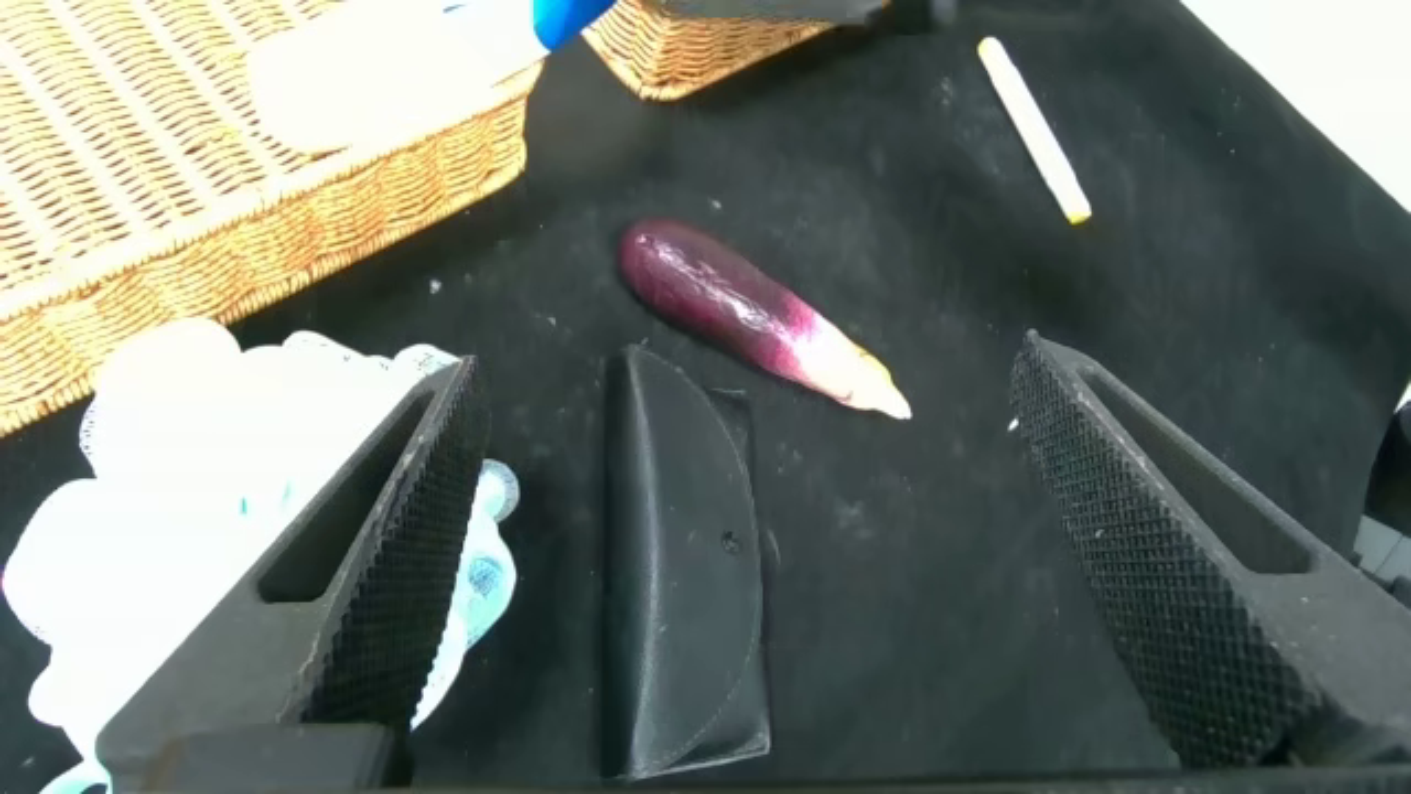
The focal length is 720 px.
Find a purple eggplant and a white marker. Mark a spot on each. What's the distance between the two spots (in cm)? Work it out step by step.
Purple eggplant: at (693, 279), depth ≈ 34.2 cm
White marker: at (1054, 168), depth ≈ 48.7 cm
Difference in the image plane ≈ 26.8 cm
Depth difference = 48.7 − 34.2 = 14.5 cm
Straight-line distance = √(difference in the image plane² + depth difference²) = √(26.8² + 14.5²) = 30.5 cm
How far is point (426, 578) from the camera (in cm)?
9.4
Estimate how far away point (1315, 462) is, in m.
0.448
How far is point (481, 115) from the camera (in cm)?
31.1
